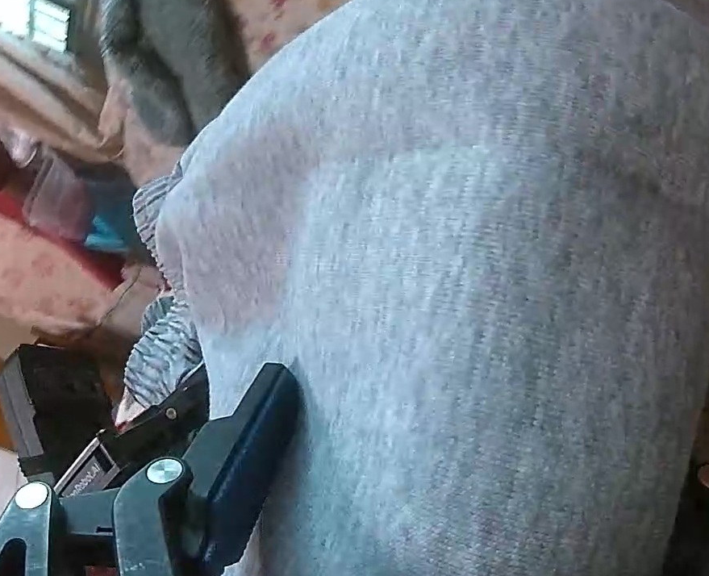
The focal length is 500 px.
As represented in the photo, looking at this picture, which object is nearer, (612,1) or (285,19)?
(612,1)

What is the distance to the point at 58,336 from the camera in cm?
165.6

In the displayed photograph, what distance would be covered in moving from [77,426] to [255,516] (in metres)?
0.207

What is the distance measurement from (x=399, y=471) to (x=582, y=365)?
3.5 cm

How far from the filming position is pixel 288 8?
50.8 cm

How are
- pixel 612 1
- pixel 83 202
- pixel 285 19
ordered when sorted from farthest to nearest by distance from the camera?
1. pixel 83 202
2. pixel 285 19
3. pixel 612 1

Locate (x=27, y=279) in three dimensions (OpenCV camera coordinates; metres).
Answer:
(-1.224, 0.002, 1.545)

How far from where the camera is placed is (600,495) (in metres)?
0.065

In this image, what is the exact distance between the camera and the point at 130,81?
66.5 centimetres

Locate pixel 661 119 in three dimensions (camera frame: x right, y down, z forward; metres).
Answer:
(0.050, -0.027, 0.067)

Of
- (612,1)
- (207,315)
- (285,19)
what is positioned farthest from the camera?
(285,19)

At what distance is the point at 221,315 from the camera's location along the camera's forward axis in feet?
0.529

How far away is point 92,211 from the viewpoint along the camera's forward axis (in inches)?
45.99

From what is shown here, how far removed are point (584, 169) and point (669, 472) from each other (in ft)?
0.174

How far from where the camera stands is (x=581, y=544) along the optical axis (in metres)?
0.065

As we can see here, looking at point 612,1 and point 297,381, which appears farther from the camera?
point 297,381

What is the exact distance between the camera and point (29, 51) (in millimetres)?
988

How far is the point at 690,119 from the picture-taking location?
0.066 metres

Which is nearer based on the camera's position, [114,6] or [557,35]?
[557,35]

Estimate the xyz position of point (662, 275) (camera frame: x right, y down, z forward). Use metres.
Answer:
(0.048, -0.001, 0.068)

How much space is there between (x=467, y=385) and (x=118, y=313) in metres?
1.908

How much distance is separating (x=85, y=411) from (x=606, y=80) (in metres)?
0.299
